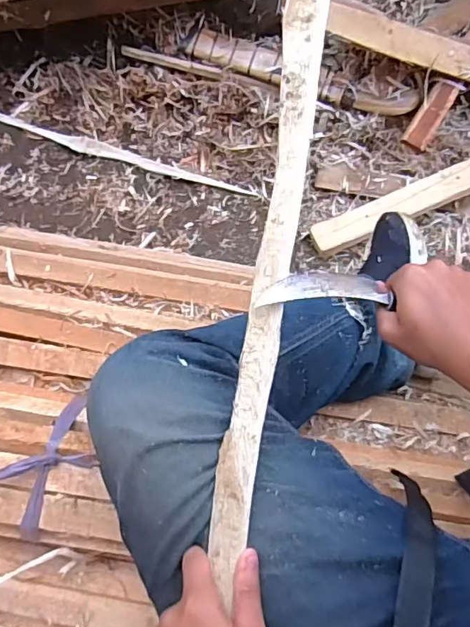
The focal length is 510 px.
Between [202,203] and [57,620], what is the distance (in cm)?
68.4

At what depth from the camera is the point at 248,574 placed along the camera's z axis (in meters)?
0.395

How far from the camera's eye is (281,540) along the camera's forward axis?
0.408 m

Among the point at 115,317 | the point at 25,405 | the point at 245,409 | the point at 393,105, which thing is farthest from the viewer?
the point at 393,105

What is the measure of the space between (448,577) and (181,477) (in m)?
0.220

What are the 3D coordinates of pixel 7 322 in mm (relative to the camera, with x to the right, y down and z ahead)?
(-292, 10, 684)

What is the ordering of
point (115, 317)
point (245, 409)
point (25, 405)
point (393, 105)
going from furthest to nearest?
point (393, 105) > point (115, 317) > point (25, 405) > point (245, 409)

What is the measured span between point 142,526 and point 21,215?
2.394 feet

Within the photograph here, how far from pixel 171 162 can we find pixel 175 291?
1.269 ft

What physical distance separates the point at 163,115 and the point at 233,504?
2.777 ft

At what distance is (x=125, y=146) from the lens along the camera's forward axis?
104.0cm

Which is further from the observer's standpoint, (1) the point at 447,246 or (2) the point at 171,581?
(1) the point at 447,246

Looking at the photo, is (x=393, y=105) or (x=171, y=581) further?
(x=393, y=105)

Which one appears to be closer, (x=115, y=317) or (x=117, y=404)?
(x=117, y=404)

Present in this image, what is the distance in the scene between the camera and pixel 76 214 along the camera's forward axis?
97.8 cm

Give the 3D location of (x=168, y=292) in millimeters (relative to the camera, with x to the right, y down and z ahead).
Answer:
(-96, -32, 757)

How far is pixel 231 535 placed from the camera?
0.404 m

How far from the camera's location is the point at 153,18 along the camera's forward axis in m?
1.002

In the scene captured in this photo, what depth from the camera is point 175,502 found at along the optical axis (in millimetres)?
418

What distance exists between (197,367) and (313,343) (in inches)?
6.81

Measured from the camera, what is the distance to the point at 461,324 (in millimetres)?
378

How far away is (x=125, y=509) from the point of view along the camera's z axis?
43.4cm

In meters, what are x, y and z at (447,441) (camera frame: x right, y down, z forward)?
(0.273, 0.163, 0.663)
